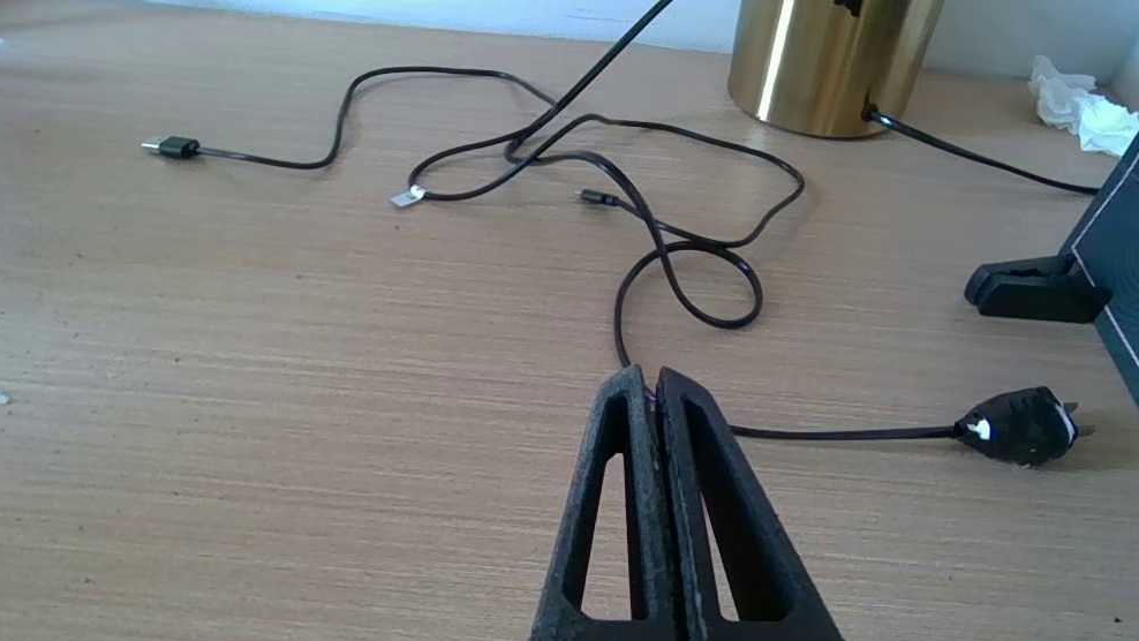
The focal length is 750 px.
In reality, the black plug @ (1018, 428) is 45 mm wide.
